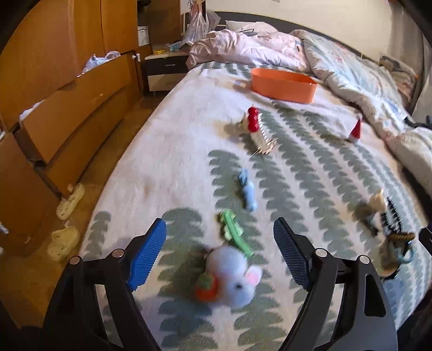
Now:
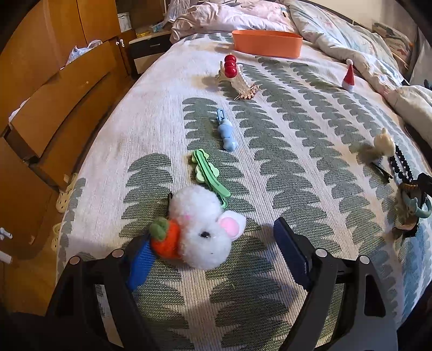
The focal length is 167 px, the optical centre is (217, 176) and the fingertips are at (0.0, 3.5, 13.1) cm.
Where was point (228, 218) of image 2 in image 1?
[252, 272]
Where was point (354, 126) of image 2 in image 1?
[355, 184]
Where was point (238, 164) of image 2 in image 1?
[257, 223]
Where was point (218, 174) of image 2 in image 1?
[242, 233]
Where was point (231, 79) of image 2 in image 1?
[252, 133]
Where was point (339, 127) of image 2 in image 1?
[342, 186]
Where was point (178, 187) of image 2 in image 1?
[210, 243]
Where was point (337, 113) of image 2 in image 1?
[342, 171]
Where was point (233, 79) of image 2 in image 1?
[253, 134]
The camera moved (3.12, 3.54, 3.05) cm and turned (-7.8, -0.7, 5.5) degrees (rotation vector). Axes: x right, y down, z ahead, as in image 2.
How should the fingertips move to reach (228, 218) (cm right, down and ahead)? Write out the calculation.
In image 1: (252, 272)
Lens distortion: too large to triangulate
Estimated depth ≈ 10.2 cm
Right of the camera = (x - centre x) · depth / focal length = (228 - 217) · 10.2 / 167 = 0.7 cm
Down from the camera = (y - centre y) · depth / focal length = (218 - 176) · 10.2 / 167 = 2.6 cm
From the fingertips = (right, down, depth) - fingertips = (0.7, 2.6, 10.2) - (0.0, 3.5, 13.1) = (0.7, -0.9, -2.9) cm
Between the fingers? maybe
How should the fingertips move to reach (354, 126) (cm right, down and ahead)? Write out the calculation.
In image 1: (355, 184)
Lens distortion: too large to triangulate
Estimated depth ≈ 17.1 cm
Right of the camera ≈ 19.8 cm
Down from the camera ≈ -7.2 cm
From the fingertips = (right, down, depth) - fingertips = (19.8, -7.2, 17.1) - (0.0, 3.5, 13.1) = (19.8, -10.7, 4.0) cm
Between the fingers? no
